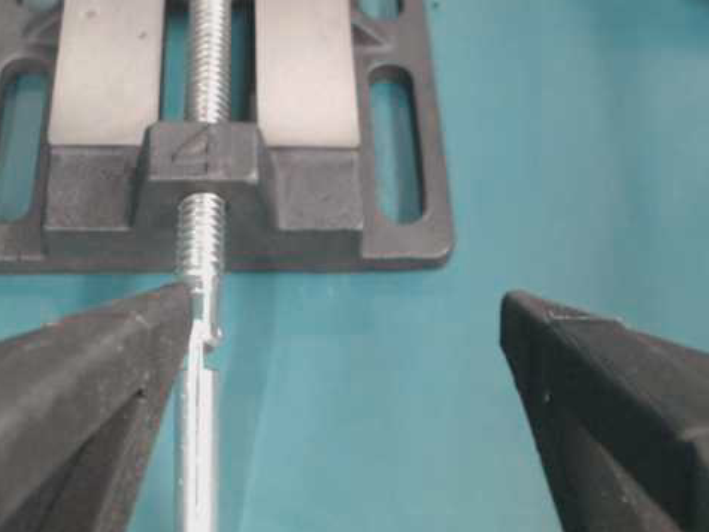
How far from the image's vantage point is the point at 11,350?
4.58 inches

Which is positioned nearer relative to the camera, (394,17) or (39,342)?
(39,342)

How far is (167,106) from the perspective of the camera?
340 mm

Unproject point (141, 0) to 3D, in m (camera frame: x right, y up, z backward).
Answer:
(-0.075, 0.093, -0.330)

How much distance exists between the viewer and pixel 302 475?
283mm

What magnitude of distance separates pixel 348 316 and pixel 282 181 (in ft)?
0.16

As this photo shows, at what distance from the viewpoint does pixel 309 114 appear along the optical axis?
0.31 meters

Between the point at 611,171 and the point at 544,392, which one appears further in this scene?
the point at 611,171

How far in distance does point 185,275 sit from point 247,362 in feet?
0.16

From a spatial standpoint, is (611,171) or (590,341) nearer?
(590,341)

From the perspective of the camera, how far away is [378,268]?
31.8 cm

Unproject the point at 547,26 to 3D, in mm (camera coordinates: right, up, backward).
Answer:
(78, 97, -385)

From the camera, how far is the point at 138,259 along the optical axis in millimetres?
301

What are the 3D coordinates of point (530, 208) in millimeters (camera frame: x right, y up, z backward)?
(63, 20, -340)

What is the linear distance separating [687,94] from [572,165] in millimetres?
63

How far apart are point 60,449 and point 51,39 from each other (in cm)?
26.6

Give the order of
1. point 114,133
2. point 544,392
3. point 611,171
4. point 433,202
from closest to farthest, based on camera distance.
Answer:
point 544,392 < point 114,133 < point 433,202 < point 611,171

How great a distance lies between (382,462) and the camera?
11.33 inches

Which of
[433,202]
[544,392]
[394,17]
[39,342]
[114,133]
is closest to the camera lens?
[39,342]

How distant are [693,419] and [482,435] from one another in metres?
0.20

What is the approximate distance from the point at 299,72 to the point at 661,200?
0.459 feet

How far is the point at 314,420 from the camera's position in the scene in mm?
292

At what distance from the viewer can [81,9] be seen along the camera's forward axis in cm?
32.5
